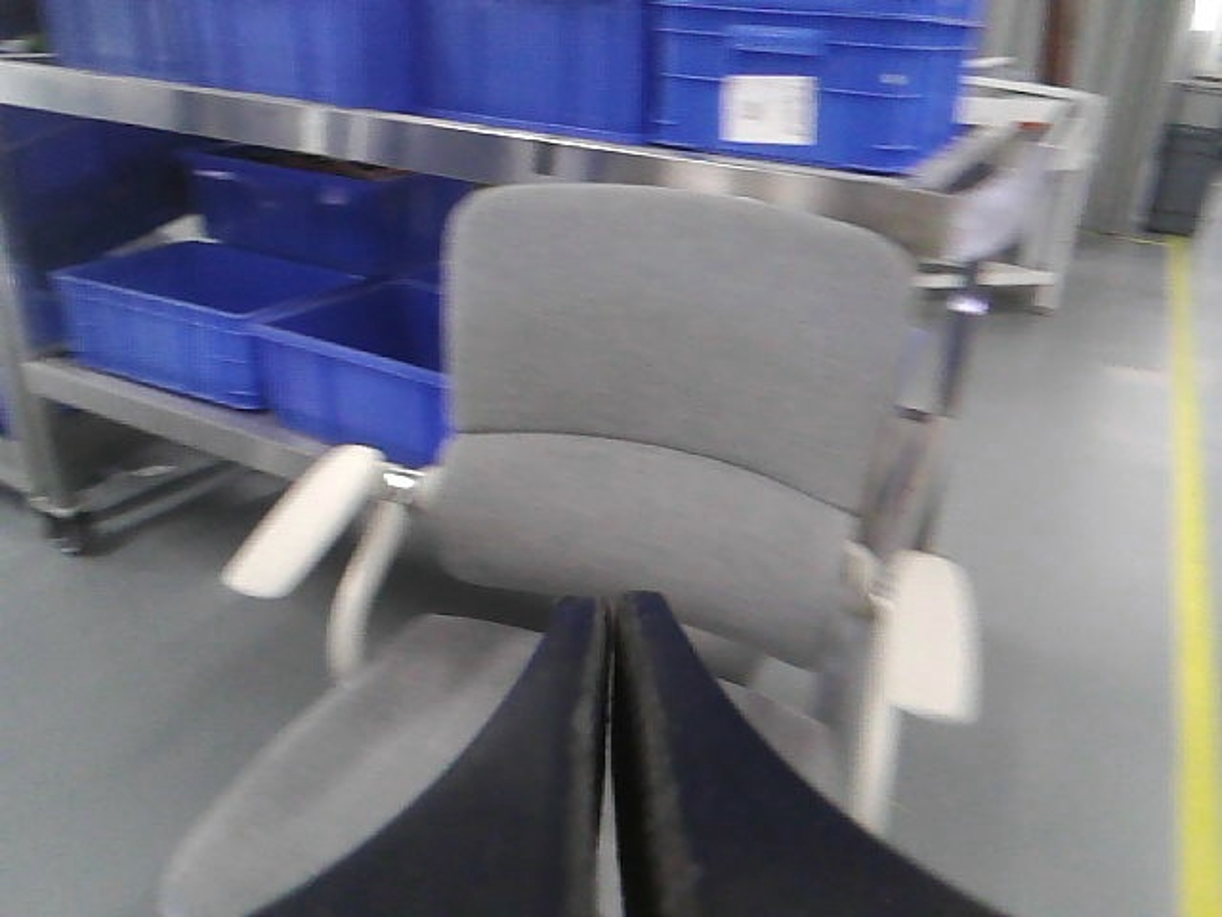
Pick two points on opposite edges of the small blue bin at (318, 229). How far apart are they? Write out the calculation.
Real size ≈ 17.4 cm
Opposite edges: (313, 262), (328, 173)
Size in pixels = √((328 - 313)² + (262 - 173)²) = 90 px
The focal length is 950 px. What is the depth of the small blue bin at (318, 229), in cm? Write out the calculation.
Depth = focal length · real size / size in pixels = 950 · 17.4 / 90 = 183.7 cm
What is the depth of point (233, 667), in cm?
154.8
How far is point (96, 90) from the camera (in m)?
1.302
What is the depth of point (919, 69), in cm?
103.6
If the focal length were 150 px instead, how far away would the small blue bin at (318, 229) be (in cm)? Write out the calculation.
Depth = focal length · real size / size in pixels = 150 · 17.4 / 90 = 29.0 cm
